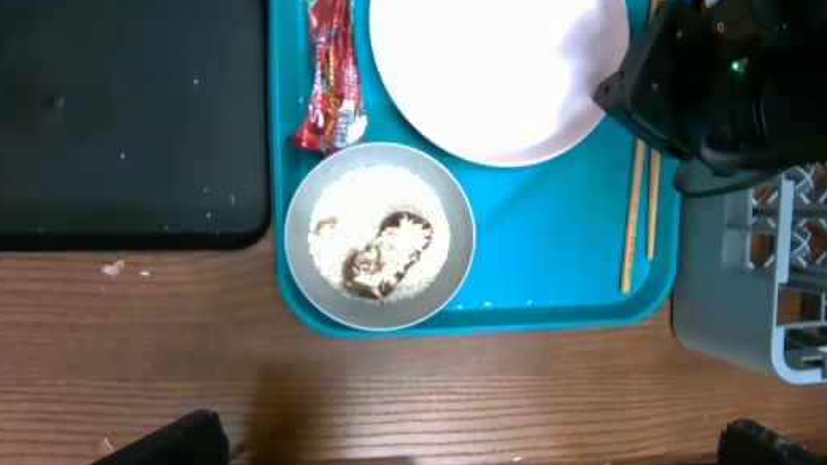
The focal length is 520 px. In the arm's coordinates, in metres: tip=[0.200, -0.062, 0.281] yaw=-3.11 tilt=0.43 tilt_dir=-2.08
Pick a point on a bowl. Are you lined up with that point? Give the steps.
Bowl: at (369, 316)
Where the gripper would land: (383, 272)
Offset right in the picture ≈ -0.010 m
Offset up in the picture ≈ -0.028 m
Picture right, in the arm's axes = (cos(yaw), sin(yaw)) = (cos(-3.11), sin(-3.11)) = (-1.000, -0.032)
Picture up, in the arm's axes = (-sin(yaw), cos(yaw)) = (0.032, -1.000)
Move = offset right * picture right + offset up * picture up = -0.010 * (-1.000, -0.032) + (-0.028) * (0.032, -1.000) = (0.009, 0.028) m
New position = tip + move = (0.200, -0.062) + (0.009, 0.028) = (0.209, -0.034) m
Length of the move = sqrt(0.009^2 + 0.028^2) = 0.029 m
Lined up (within 0.02 m)? 0.029 >= 0.02, so no
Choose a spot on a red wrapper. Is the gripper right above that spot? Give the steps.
Red wrapper: at (334, 126)
Where the gripper would land: (383, 272)
Offset right in the picture ≈ -0.030 m
Offset up in the picture ≈ 0.094 m
Picture right, in the arm's axes = (cos(yaw), sin(yaw)) = (cos(-3.11), sin(-3.11)) = (-1.000, -0.032)
Picture up, in the arm's axes = (-sin(yaw), cos(yaw)) = (0.032, -1.000)
Move = offset right * picture right + offset up * picture up = -0.030 * (-1.000, -0.032) + 0.094 * (0.032, -1.000) = (0.033, -0.093) m
New position = tip + move = (0.200, -0.062) + (0.033, -0.093) = (0.233, -0.155) m
Length of the move = sqrt(0.033^2 + (-0.093)^2) = 0.099 m
Lined up (within 0.02 m)? 0.099 >= 0.02, so no
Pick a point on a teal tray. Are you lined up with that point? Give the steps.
Teal tray: at (553, 205)
Where the gripper would land: (383, 272)
Offset right in the picture ≈ 0.131 m
Offset up in the picture ≈ 0.047 m
Picture right, in the arm's axes = (cos(yaw), sin(yaw)) = (cos(-3.11), sin(-3.11)) = (-1.000, -0.032)
Picture up, in the arm's axes = (-sin(yaw), cos(yaw)) = (0.032, -1.000)
Move = offset right * picture right + offset up * picture up = 0.131 * (-1.000, -0.032) + 0.047 * (0.032, -1.000) = (-0.129, -0.051) m
New position = tip + move = (0.200, -0.062) + (-0.129, -0.051) = (0.071, -0.113) m
Length of the move = sqrt((-0.129)^2 + (-0.051)^2) = 0.139 m
Lined up (within 0.02 m)? 0.139 >= 0.02, so no
